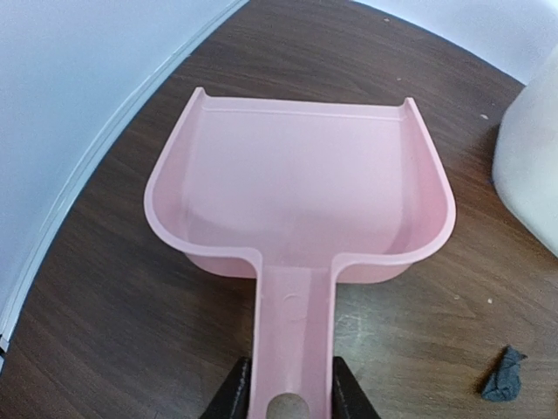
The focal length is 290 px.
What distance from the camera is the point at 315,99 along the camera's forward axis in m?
0.275

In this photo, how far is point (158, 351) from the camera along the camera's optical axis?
173mm

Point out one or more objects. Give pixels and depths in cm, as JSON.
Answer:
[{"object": "pink dustpan", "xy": [301, 193], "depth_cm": 15.4}]

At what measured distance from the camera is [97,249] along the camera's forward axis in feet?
0.637

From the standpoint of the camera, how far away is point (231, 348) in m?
0.180

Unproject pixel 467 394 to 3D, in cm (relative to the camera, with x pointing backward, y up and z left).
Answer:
(-17.6, -14.2, -14.6)

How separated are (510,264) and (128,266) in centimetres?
33.6

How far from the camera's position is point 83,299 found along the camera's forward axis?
178mm

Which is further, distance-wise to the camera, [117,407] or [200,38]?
[200,38]

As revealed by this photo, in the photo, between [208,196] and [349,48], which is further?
[349,48]

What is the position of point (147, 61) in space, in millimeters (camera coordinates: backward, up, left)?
(-276, 178, 158)

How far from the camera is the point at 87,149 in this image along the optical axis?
0.230 metres

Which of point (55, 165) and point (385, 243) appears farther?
point (55, 165)

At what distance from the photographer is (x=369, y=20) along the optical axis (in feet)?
1.188

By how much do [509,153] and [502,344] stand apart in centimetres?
18.3

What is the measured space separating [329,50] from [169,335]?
0.340 metres

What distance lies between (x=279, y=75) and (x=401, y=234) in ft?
0.731

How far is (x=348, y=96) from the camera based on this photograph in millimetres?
282
